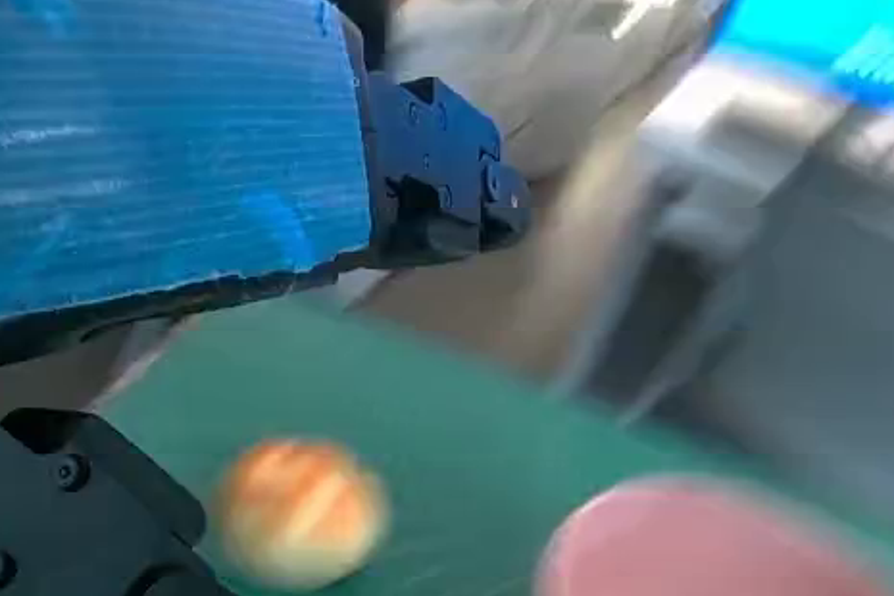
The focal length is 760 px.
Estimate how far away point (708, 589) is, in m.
0.35
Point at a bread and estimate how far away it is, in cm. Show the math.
Pixel: (300, 508)
Endpoints: (302, 441), (302, 589)
Apparent size = 589 - 441 = 148 px
Real size ≈ 6.9 cm
Depth = focal length · real size / apparent size = 760 · 6.9 / 148 = 35.4 cm
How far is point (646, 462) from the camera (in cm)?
49.7
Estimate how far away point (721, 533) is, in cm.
34.6
